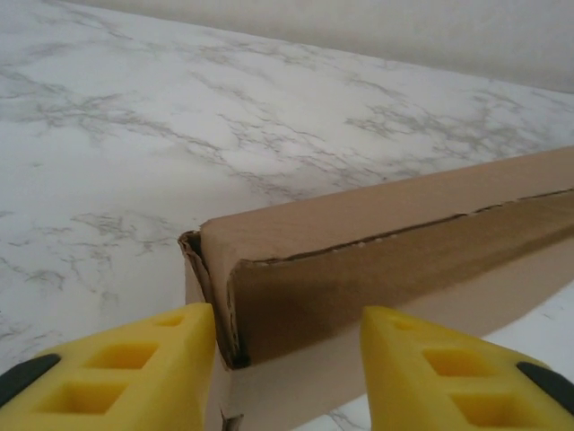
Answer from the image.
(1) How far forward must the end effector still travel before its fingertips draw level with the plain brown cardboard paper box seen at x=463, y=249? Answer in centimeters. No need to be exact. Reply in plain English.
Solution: Only counting the approach direction, the plain brown cardboard paper box seen at x=463, y=249 is forward of the fingertip plane by 3 cm.
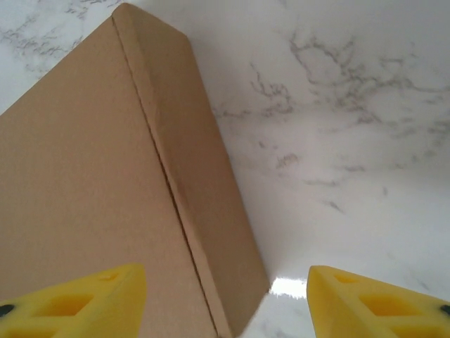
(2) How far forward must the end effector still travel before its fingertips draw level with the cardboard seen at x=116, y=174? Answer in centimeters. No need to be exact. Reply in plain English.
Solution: Only counting the approach direction, the cardboard seen at x=116, y=174 is forward of the fingertip plane by 6 cm.
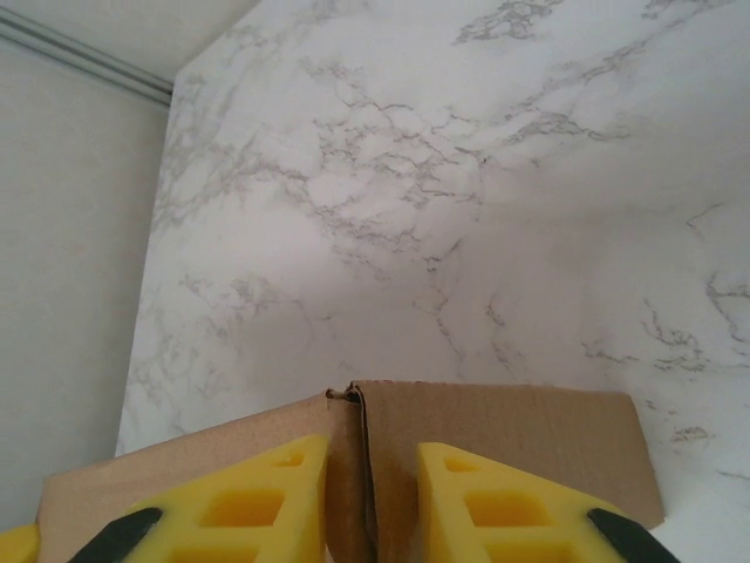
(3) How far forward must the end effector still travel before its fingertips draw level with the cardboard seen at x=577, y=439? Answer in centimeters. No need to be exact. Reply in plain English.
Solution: Only counting the approach direction, the cardboard seen at x=577, y=439 is forward of the fingertip plane by 5 cm.
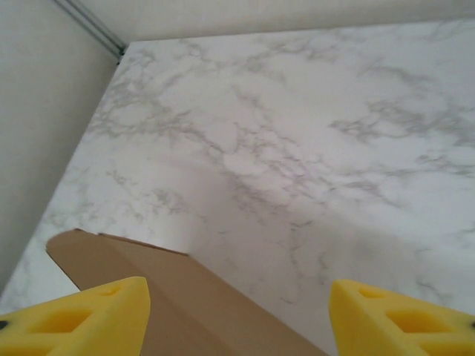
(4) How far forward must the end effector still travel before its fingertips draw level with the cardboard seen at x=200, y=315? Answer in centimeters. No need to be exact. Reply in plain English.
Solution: Only counting the approach direction, the cardboard seen at x=200, y=315 is forward of the fingertip plane by 10 cm.
